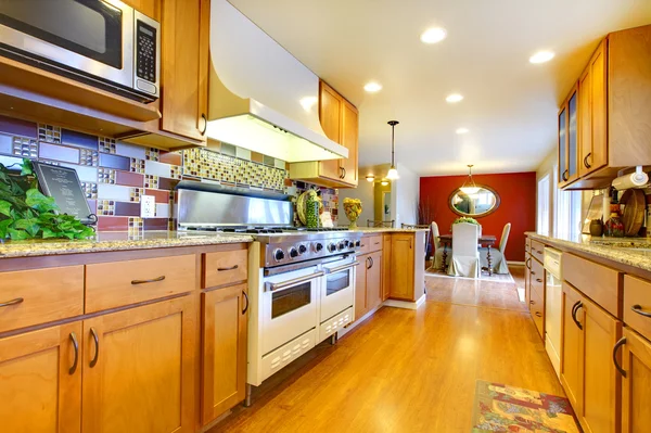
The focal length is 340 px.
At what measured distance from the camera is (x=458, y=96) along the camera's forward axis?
3318 mm

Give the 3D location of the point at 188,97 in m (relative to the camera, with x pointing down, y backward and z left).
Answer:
(-0.62, -1.74, 0.71)

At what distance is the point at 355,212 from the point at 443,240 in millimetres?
3558

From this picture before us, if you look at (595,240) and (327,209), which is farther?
(327,209)

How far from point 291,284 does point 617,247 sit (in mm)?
1590

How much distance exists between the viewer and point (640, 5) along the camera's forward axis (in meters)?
1.86

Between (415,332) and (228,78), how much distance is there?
8.01 feet

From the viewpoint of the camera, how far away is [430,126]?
4395mm

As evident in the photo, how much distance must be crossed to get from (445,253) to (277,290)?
214 inches

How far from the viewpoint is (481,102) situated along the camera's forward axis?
11.4 feet

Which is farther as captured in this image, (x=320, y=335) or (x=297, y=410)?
(x=320, y=335)

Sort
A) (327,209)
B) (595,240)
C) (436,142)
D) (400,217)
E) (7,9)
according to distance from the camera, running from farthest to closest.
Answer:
(400,217) > (436,142) > (327,209) > (595,240) > (7,9)

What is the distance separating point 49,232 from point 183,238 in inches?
16.9

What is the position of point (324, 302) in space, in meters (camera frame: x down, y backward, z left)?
(0.58, -2.29, 0.00)

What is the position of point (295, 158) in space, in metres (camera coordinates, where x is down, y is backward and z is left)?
(-0.50, -2.92, 0.26)

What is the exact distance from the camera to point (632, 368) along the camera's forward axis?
1021 millimetres

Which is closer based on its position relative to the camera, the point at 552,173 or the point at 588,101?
the point at 588,101

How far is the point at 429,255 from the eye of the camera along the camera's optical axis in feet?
29.2

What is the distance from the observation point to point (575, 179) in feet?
9.23

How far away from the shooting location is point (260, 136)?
2.48 m

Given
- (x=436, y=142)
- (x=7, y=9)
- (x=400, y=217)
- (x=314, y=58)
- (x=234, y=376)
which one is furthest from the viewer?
(x=400, y=217)

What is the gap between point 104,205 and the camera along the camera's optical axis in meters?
1.63

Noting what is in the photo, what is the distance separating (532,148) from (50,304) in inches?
248
